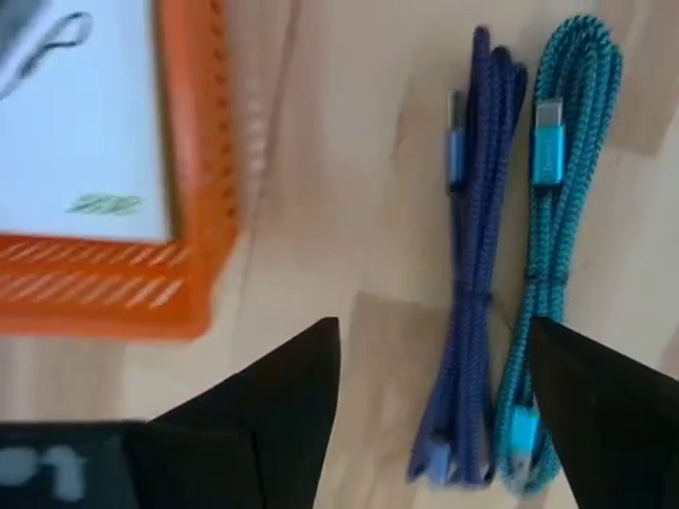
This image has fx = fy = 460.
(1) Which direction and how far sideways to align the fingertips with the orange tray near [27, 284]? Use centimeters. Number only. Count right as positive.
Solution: -13.1
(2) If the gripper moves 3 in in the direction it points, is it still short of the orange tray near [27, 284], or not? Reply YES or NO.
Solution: NO
